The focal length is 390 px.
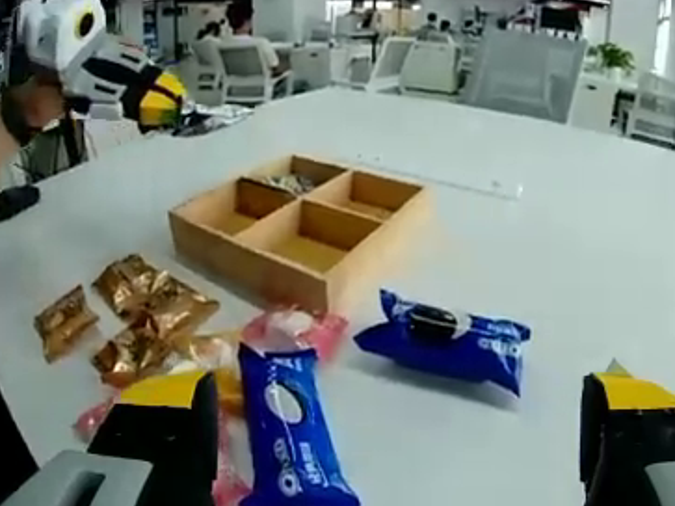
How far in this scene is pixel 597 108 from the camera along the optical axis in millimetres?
2474

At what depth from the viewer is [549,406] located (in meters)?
0.223

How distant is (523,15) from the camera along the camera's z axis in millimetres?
4340

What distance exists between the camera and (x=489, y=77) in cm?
122.1

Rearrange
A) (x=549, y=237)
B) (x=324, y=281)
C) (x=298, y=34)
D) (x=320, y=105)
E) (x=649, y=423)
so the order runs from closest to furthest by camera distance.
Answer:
(x=649, y=423) < (x=324, y=281) < (x=549, y=237) < (x=320, y=105) < (x=298, y=34)

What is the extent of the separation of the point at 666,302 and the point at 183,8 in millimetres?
6195

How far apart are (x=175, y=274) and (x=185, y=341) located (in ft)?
0.360

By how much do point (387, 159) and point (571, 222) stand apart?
317 mm

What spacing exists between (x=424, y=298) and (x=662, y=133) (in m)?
3.081

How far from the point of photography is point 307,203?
1.298 ft

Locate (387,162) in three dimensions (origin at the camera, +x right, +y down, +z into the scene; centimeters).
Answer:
(8.0, -14.6, 61.9)

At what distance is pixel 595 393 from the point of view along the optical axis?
0.089 metres

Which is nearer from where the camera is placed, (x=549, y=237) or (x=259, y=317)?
(x=259, y=317)

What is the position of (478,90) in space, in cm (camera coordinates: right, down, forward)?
(50.1, -58.4, 125.5)

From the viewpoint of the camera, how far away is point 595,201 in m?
0.485

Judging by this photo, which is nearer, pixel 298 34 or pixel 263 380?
pixel 263 380

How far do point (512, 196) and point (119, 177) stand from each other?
24.58 inches

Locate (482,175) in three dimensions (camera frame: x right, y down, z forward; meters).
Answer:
(0.224, -0.118, 0.568)

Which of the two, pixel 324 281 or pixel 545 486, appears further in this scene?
pixel 324 281

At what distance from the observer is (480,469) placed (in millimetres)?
193

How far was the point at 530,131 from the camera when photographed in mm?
825

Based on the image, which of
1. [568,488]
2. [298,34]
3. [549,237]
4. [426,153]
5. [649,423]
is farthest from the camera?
[298,34]

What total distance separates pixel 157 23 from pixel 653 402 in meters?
6.456
